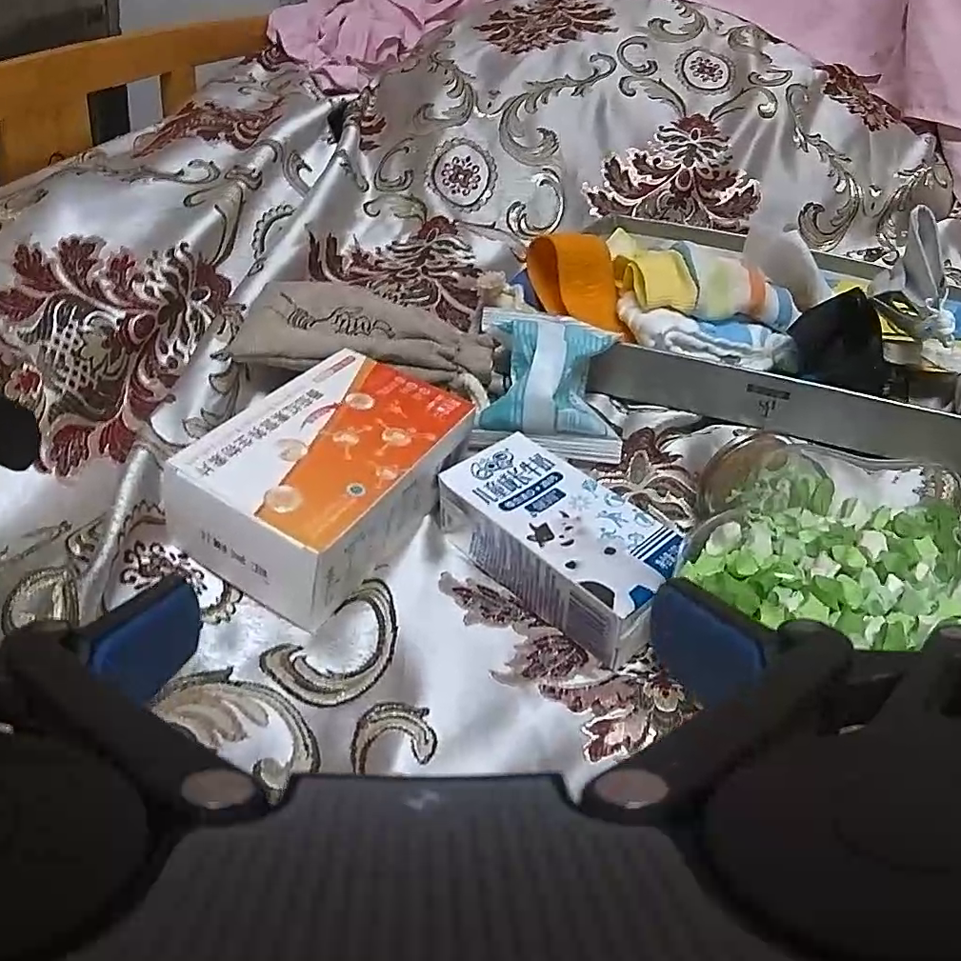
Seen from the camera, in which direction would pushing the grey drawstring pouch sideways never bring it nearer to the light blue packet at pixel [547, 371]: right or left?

left

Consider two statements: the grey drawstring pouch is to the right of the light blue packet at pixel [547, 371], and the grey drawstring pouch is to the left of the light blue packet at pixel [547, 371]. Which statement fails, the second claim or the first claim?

the first claim

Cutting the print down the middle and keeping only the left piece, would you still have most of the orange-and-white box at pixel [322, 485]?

yes

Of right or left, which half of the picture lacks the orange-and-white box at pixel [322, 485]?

right

